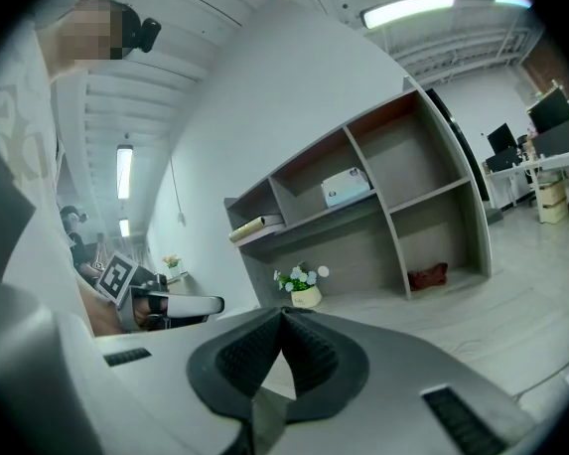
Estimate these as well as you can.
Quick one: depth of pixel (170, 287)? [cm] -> 126.6
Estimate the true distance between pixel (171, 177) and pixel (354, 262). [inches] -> 83.0
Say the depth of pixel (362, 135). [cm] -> 47.0
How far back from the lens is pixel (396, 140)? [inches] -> 16.2
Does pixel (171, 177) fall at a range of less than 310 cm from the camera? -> Yes
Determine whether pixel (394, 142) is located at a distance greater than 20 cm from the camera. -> Yes
